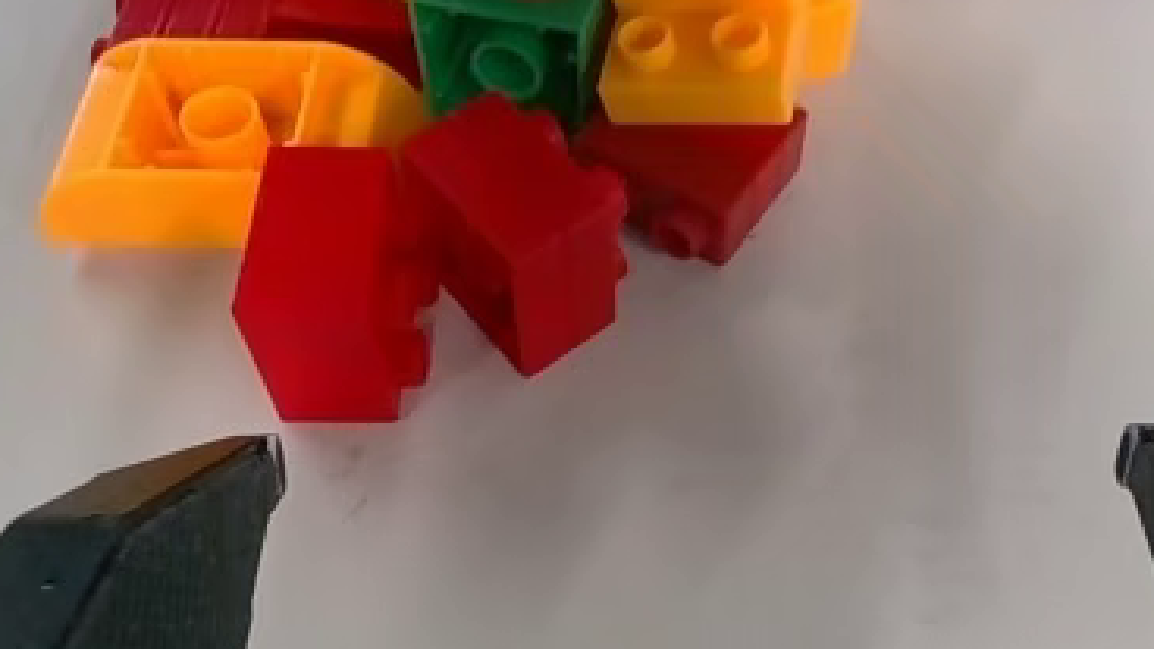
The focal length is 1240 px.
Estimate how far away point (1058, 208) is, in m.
0.211
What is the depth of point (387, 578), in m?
0.176
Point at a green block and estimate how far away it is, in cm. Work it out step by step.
Position in the image: (503, 45)
Endpoints: (422, 65), (607, 32)
Apparent span = √((607 − 422)² + (65 − 32)²) = 188 px
Physical span ≈ 2.8 cm
Distance = focal length × physical span / apparent span = 1240 × 2.8 / 188 = 18.5 cm
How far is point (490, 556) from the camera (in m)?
0.177
